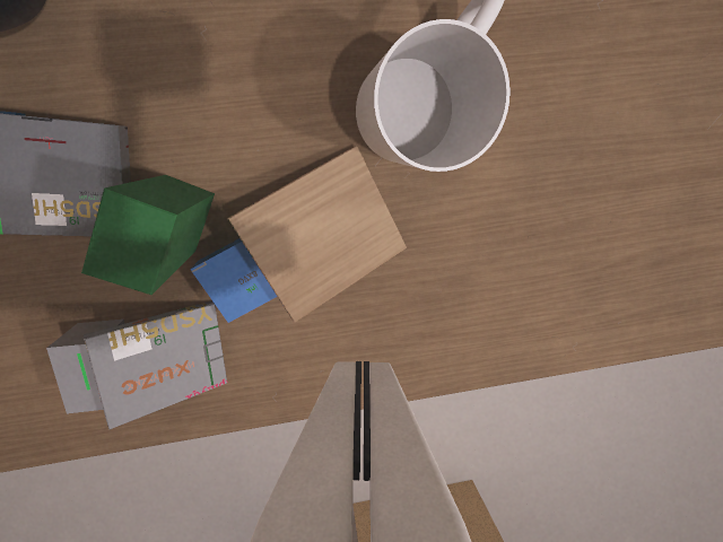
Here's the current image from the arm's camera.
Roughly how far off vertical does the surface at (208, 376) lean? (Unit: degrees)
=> 59
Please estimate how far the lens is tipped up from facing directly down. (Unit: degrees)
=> 19
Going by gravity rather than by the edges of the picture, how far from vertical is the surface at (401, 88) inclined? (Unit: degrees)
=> 90
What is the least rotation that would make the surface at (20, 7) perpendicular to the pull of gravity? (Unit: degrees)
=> 76
